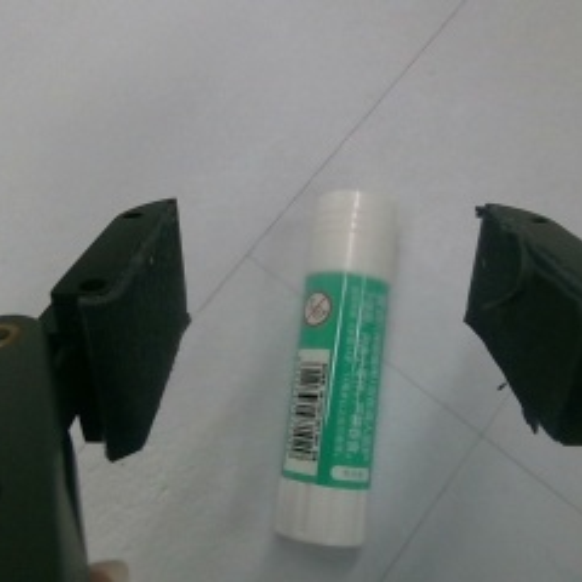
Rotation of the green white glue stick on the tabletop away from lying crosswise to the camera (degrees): 81
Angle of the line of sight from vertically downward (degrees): 14
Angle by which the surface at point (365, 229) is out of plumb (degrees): 77
